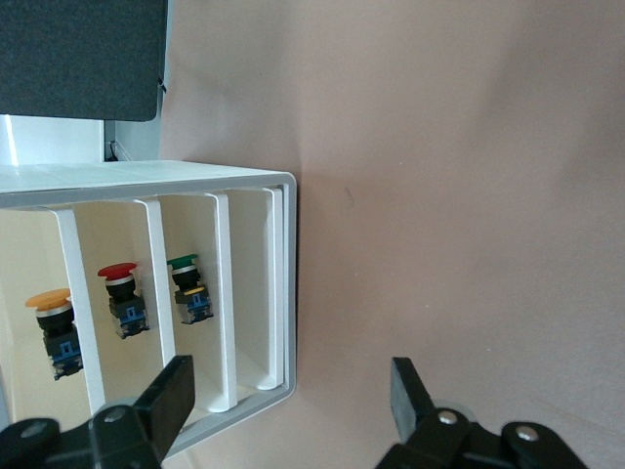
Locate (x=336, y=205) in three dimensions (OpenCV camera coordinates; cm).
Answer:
(2.1, -3.3, 38.0)

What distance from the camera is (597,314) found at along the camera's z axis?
22.1cm

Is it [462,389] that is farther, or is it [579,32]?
[462,389]

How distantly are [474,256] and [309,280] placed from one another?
203 millimetres

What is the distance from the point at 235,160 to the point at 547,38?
39.1cm

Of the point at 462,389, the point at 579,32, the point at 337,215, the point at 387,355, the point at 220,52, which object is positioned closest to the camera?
the point at 579,32

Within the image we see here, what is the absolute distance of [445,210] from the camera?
289mm

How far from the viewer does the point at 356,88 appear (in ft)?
1.113

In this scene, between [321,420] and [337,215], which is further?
[321,420]

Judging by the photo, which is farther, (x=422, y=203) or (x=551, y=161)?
(x=422, y=203)

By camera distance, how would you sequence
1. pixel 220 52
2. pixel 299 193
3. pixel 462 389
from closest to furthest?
pixel 462 389, pixel 299 193, pixel 220 52

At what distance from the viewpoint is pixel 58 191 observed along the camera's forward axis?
0.904 ft

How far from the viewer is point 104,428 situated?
0.334 feet

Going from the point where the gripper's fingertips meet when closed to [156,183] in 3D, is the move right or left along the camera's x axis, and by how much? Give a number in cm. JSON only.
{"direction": "left", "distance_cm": 12.5}

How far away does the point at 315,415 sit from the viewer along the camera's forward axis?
0.459 metres

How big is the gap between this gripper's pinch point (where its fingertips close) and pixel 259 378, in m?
0.349

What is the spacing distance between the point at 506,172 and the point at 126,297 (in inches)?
15.21

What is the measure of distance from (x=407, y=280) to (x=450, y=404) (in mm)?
104

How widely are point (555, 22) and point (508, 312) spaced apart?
182 mm

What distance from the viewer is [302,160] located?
41.2 centimetres

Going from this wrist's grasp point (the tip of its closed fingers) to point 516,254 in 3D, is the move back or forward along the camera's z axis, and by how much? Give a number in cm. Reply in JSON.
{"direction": "forward", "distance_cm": 8.8}

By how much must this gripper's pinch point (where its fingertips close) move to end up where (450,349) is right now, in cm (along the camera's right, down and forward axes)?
(11.8, 2.6, 13.7)

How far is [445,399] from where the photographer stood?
31.0 cm

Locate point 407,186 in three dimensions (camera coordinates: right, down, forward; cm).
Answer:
(7.6, -4.3, 31.2)

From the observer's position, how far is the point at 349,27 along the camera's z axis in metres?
0.337

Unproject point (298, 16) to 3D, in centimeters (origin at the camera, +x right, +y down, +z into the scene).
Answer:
(-1.8, -22.8, 38.6)

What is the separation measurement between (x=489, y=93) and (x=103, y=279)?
417 mm
